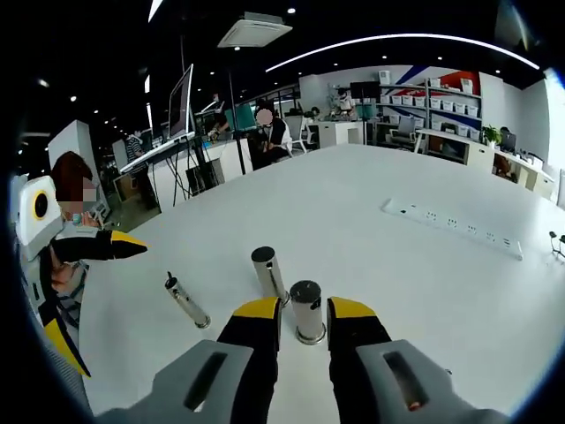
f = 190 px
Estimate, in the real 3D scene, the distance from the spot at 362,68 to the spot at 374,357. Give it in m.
Approximately 6.025 m.
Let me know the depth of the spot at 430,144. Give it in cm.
Approximately 312.6 cm.
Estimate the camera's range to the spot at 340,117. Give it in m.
Approximately 3.837 m.
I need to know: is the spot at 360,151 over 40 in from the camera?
No.
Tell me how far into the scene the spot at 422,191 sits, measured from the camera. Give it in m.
Approximately 0.349 m.
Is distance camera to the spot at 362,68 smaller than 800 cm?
Yes.
